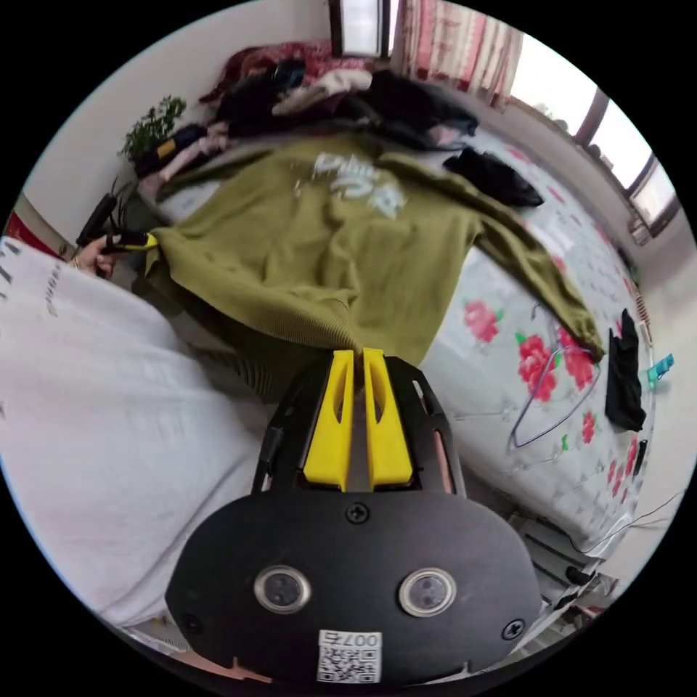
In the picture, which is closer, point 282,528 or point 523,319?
point 282,528

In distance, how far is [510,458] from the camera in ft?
0.800

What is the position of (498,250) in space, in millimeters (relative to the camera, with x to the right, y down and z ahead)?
(304, -217, 319)

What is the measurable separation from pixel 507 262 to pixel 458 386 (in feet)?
0.948

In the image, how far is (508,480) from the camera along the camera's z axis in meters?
0.248

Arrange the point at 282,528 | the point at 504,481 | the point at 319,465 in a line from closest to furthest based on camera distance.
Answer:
the point at 282,528
the point at 319,465
the point at 504,481

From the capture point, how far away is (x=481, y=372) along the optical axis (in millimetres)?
274

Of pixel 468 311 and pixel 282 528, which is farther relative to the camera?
pixel 468 311

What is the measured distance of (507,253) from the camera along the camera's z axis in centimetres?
30.9

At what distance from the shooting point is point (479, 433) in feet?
0.839

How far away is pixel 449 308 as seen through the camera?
297 mm

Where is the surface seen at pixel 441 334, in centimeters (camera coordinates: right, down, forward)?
(13.5, -3.2, 28.5)

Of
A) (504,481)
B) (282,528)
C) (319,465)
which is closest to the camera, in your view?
(282,528)

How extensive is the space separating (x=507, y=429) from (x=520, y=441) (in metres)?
0.039

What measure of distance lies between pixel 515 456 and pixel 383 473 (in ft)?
1.125

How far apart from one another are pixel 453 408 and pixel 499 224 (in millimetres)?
408

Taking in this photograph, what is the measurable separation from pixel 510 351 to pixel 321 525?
374 mm

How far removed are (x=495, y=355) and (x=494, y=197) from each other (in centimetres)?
45.2

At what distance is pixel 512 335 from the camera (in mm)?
292

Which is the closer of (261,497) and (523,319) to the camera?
(261,497)

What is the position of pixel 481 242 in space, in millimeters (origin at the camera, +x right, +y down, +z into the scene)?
(270, -235, 331)

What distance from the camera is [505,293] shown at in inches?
12.21

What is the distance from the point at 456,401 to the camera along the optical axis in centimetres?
26.5
